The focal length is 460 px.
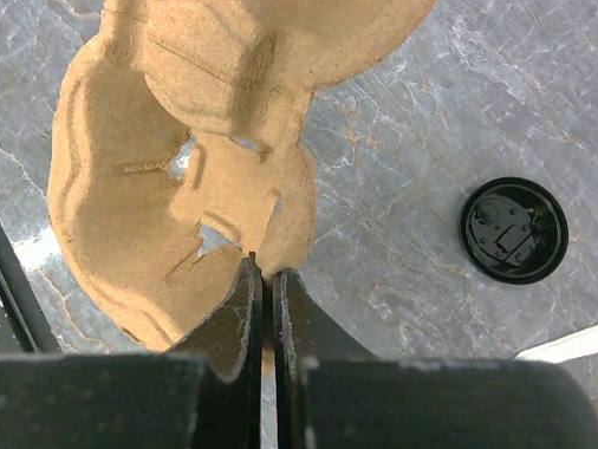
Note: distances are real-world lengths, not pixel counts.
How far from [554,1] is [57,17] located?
460 millimetres

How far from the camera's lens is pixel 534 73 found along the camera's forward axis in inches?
16.89

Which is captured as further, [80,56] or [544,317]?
[544,317]

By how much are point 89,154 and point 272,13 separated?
0.270 feet

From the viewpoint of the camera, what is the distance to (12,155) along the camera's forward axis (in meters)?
0.377

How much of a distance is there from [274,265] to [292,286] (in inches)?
0.41

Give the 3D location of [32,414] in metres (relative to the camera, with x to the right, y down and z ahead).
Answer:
(-0.019, 0.013, 0.032)

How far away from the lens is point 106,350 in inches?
14.63

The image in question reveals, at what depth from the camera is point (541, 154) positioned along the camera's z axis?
423 mm

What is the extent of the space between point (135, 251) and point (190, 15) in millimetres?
101

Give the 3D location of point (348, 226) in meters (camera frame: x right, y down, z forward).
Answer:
(0.042, 0.001, 0.400)

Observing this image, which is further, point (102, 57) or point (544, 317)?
point (544, 317)

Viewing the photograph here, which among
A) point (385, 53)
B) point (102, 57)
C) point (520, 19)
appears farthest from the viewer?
point (520, 19)

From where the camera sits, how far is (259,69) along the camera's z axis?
0.370 ft

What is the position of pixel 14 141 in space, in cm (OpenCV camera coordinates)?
(-24.2, -7.1, 37.8)

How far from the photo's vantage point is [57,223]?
169 mm

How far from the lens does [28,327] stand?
0.369m

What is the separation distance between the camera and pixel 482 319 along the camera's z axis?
404 millimetres

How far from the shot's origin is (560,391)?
0.035 m

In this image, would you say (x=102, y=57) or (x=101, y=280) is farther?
(x=101, y=280)

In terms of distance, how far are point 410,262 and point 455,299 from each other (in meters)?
0.049

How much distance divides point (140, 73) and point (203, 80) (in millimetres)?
39

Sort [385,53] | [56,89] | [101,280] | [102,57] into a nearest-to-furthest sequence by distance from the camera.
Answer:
[385,53] < [102,57] < [101,280] < [56,89]
